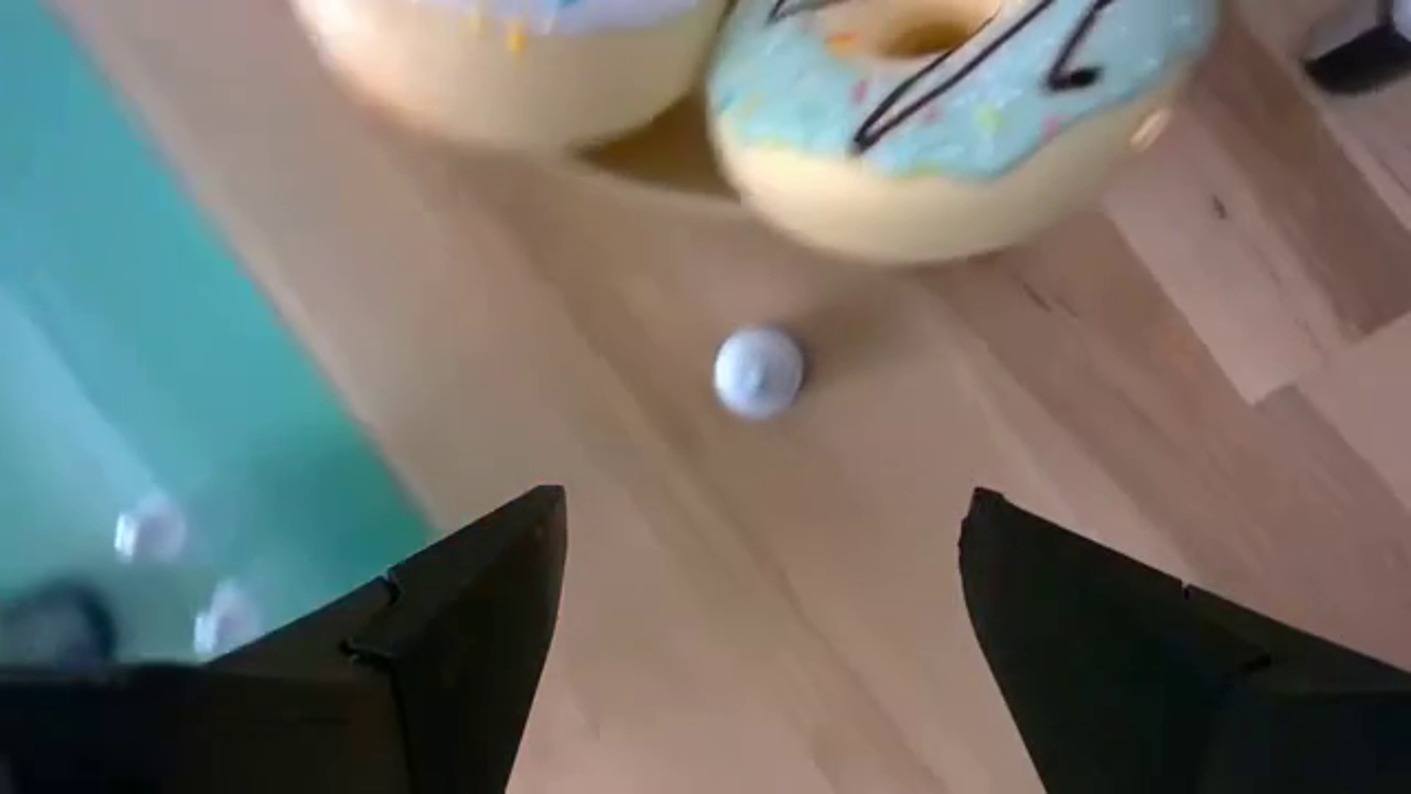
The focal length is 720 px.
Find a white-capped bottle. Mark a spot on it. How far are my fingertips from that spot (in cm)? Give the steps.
Where the fingertips would meet: at (777, 527), depth ≈ 11.0 cm
White-capped bottle: at (759, 371), depth ≈ 13.5 cm
Ahead = object depth − fingertip depth = 13.5 − 11.0 = 2.5 cm
Right of the fingertips ≈ -0.1 cm
Down from the fingertips ≈ -2.5 cm
Distance = √(ahead² + right² + down²) = √(2.5² + (-0.1)² + (-2.5)²) = 3.5 cm
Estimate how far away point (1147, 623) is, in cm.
6.9
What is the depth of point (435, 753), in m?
0.065
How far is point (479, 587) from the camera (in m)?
0.073
